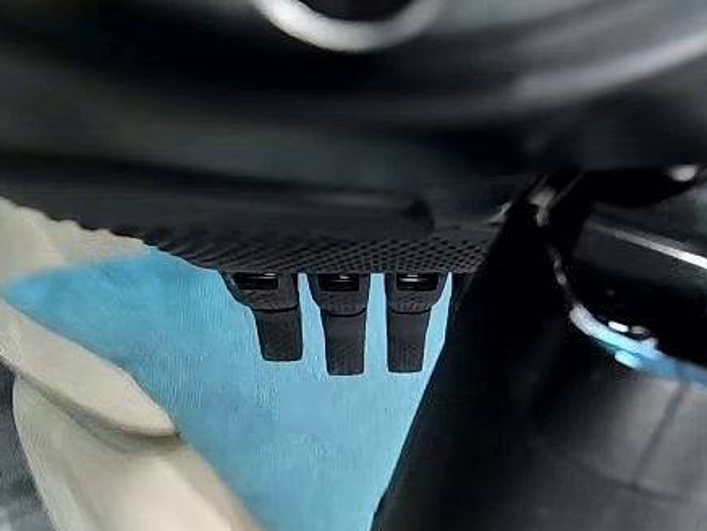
The depth at pixel (x=552, y=403) is 5.6 cm.
The depth at pixel (x=644, y=259) is 5.7 cm.
The depth at pixel (x=461, y=395) is 6.7 cm.
